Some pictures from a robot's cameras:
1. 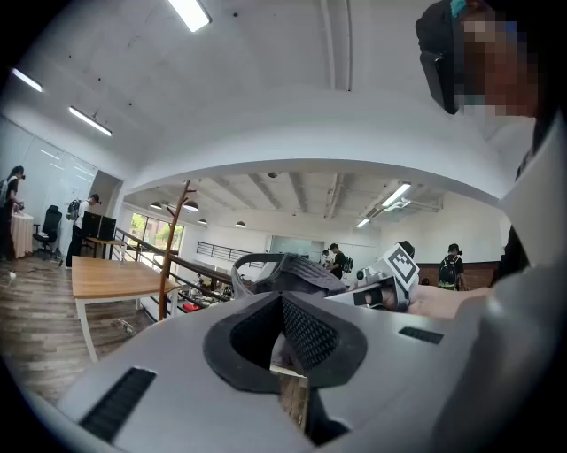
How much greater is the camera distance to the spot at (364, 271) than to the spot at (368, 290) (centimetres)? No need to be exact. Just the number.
6
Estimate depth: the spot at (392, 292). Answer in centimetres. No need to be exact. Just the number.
17
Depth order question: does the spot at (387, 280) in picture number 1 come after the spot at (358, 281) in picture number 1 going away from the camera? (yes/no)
no
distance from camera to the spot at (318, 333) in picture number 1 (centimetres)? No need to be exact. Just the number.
6
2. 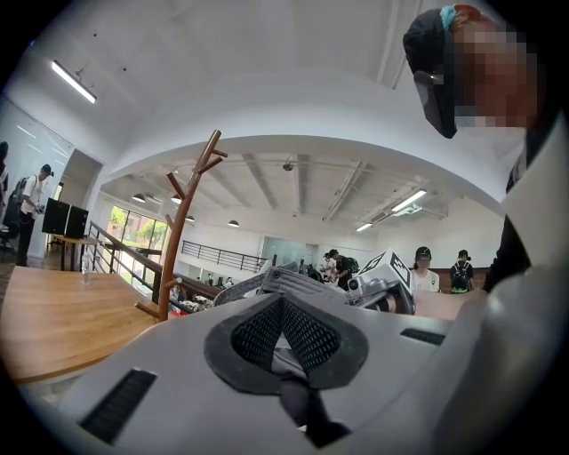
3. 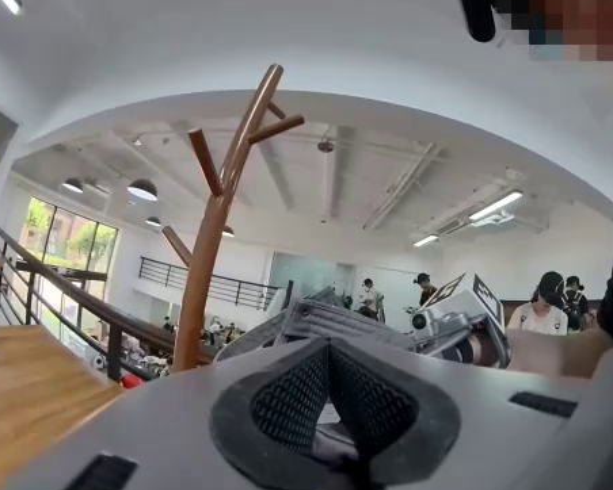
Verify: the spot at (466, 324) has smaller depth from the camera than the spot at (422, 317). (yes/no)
yes
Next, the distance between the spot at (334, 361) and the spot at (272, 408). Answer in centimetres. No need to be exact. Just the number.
4
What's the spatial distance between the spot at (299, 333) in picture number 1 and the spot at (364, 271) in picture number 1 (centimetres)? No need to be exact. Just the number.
22
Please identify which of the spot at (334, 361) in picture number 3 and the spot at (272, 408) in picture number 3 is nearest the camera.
spot at (272, 408) in picture number 3
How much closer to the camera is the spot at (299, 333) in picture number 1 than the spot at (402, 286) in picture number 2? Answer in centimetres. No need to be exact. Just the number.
8
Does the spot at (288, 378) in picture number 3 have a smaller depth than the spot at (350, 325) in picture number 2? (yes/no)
no
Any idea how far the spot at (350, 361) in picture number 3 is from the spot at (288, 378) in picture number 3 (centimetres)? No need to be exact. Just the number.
3
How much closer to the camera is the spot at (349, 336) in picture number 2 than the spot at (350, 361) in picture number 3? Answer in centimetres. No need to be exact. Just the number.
3
